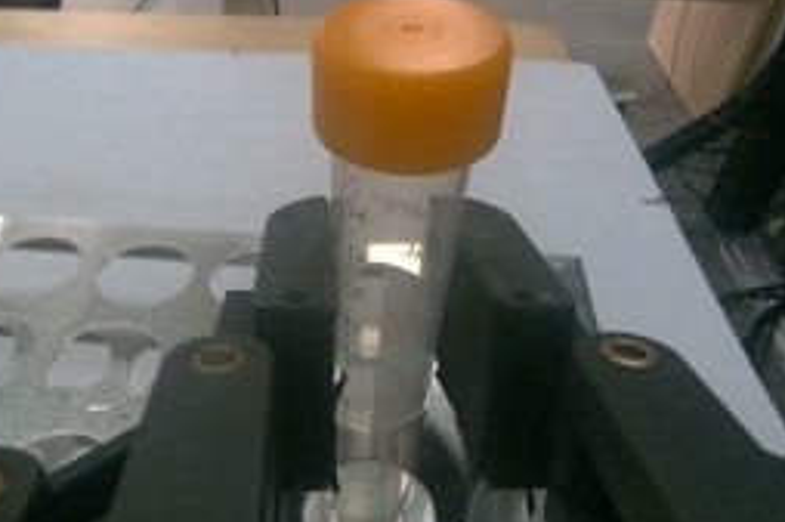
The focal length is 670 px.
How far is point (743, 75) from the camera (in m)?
1.474
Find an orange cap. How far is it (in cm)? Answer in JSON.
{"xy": [412, 50], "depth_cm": 5.9}
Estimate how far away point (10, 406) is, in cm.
11.0
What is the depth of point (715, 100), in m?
1.559
